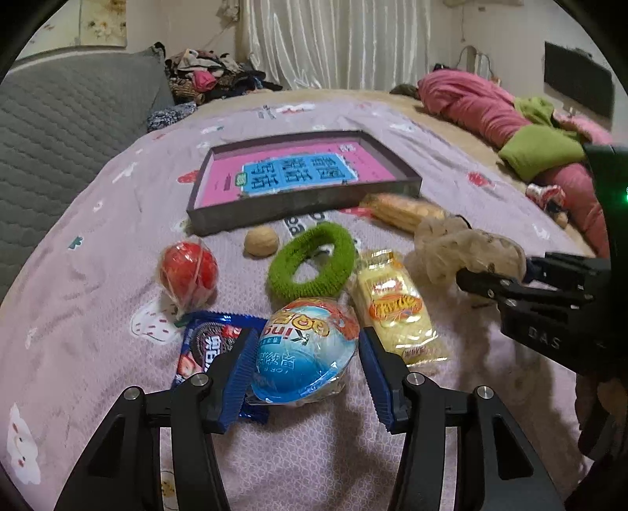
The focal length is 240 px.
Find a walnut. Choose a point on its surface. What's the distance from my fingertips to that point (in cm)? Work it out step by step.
Where the fingertips would meet: pixel (309, 332), depth ≈ 13.1 cm
Walnut: pixel (261, 242), depth ≈ 22.8 cm
Forward = object depth - fingertip depth = 22.8 - 13.1 = 9.7 cm
Right of the fingertips ≈ -4.6 cm
Down from the fingertips ≈ -6.1 cm
Total distance = sqrt(forward^2 + right^2 + down^2) = sqrt(9.7^2 + (-4.6)^2 + (-6.1)^2) = 12.3 cm
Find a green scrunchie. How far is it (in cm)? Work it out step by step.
Location: (342, 244)
Opposite edges: (268, 268), (358, 255)
Apparent size = sqrt((358 - 268)^2 + (268 - 255)^2) = 91 px
Actual size ≈ 7.2 cm
Distance from the camera = focal length * actual size / apparent size = 240 * 7.2 / 91 = 19.0 cm
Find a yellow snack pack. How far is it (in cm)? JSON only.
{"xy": [397, 303], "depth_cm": 15.0}
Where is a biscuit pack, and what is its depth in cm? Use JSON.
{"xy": [404, 212], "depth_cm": 22.9}
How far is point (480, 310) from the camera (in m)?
0.16
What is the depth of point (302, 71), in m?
1.83
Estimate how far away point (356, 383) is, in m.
0.14
